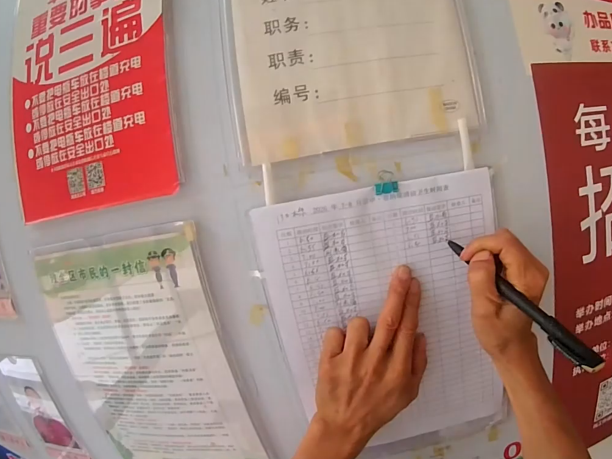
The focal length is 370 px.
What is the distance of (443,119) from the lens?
0.970 ft

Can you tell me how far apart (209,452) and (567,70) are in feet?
1.89

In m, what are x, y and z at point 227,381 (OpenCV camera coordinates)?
(-0.084, 0.153, 0.351)

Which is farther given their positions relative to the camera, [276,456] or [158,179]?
[276,456]

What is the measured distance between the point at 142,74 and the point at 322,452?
1.236ft

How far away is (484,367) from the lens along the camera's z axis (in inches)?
13.27

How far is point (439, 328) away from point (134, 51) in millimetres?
387

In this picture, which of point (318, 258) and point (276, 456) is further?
point (276, 456)

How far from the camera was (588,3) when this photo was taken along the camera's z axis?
0.865ft

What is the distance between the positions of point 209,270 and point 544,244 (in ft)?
1.06

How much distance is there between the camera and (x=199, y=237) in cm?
32.9

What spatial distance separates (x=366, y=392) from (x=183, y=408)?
0.20m

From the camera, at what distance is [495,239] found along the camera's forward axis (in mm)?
267

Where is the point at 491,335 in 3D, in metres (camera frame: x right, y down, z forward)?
(0.150, 0.092, 0.275)

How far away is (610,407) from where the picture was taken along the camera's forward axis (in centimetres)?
34.9

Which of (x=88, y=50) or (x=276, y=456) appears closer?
(x=88, y=50)

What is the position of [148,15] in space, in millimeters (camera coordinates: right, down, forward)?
(-156, -189, 283)

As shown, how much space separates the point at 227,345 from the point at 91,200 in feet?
0.63

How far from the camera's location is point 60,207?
321mm

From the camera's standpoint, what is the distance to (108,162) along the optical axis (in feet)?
1.03

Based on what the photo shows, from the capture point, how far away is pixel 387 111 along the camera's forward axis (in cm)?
29.8
